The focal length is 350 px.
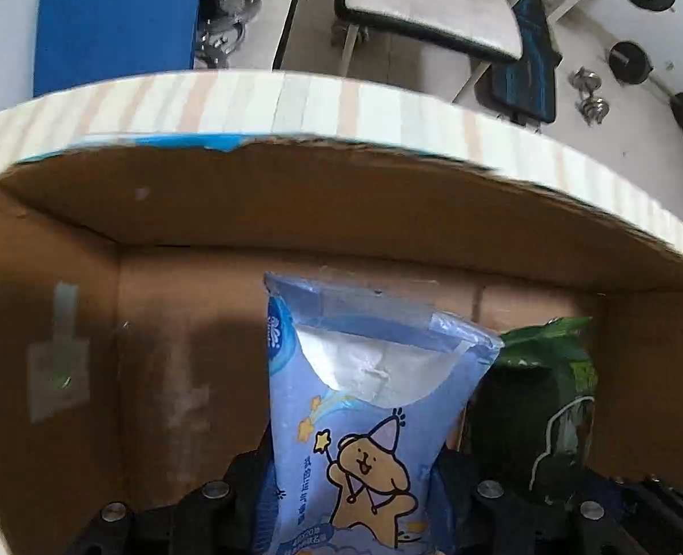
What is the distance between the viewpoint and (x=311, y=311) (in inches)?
3.32

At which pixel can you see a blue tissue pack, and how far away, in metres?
(363, 434), 0.082 metres

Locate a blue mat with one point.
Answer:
(118, 11)

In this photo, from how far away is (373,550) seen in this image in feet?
0.255

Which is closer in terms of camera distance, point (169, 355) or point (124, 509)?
point (124, 509)

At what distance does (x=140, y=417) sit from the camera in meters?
0.154

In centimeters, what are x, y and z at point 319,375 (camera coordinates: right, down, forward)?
(-0.5, 2.4, 8.3)

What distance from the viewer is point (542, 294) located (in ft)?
0.627

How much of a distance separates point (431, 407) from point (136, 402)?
155 mm

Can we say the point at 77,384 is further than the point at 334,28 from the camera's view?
No

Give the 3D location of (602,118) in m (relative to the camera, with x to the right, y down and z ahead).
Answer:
(1.093, -0.739, 1.082)

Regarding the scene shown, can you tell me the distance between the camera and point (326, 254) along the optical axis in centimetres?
17.4

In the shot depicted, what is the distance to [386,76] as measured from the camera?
3.211 ft

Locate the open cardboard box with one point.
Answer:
[289,216]

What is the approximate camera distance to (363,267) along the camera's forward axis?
0.177 metres

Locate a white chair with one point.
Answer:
(426,5)

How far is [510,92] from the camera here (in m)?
0.950

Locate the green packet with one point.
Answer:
[546, 399]

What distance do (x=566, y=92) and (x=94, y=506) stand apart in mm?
1772

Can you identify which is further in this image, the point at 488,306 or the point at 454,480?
the point at 488,306

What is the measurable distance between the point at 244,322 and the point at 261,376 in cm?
2.9

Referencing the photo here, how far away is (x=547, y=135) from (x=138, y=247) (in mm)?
1381
